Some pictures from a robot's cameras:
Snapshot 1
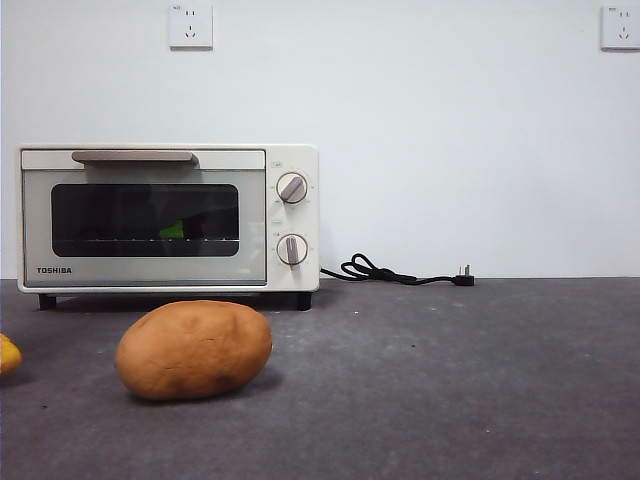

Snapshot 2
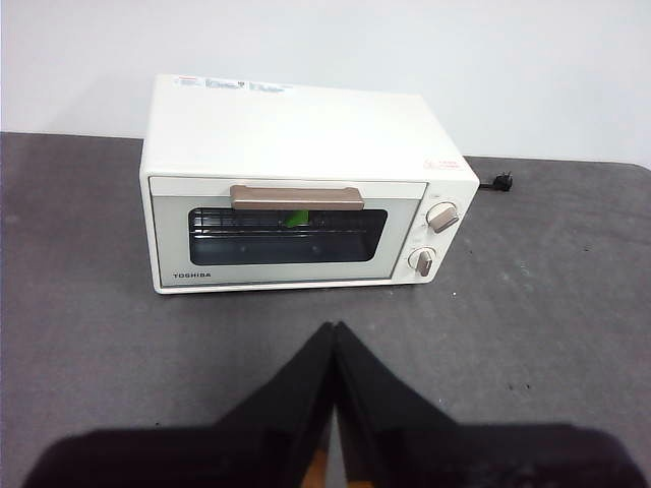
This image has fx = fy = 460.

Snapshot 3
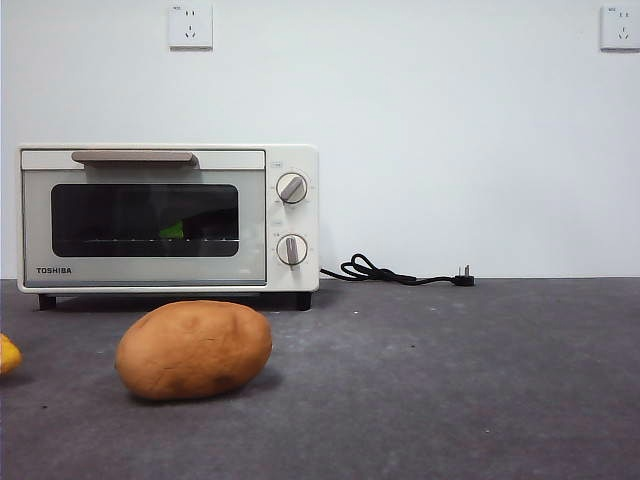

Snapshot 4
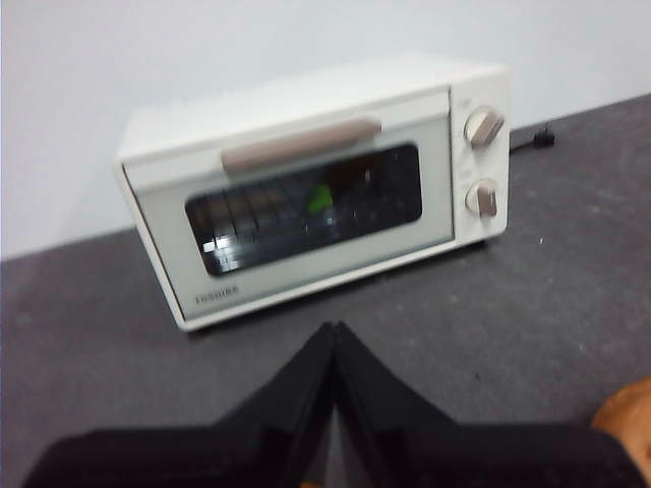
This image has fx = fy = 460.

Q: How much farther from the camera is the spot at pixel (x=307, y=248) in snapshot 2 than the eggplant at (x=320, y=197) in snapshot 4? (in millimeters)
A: 118 millimetres
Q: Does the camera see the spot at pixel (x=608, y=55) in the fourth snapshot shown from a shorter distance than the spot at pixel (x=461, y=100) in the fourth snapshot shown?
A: nope
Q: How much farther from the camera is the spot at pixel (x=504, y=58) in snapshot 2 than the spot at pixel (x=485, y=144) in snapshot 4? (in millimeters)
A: 406 millimetres
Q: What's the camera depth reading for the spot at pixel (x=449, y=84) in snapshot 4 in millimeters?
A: 417 millimetres
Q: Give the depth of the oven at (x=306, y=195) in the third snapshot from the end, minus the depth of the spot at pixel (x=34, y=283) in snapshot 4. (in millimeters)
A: -179 millimetres
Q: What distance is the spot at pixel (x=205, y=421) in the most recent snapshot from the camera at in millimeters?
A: 380 millimetres
